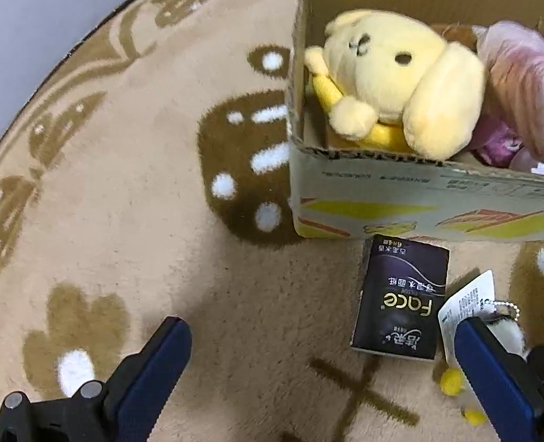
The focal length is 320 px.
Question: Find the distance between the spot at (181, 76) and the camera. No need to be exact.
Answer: The spot at (181, 76) sits about 24 cm away.

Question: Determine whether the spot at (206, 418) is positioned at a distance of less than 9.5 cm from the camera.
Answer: Nope

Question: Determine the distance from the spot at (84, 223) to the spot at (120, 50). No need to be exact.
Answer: The distance is about 20 cm.

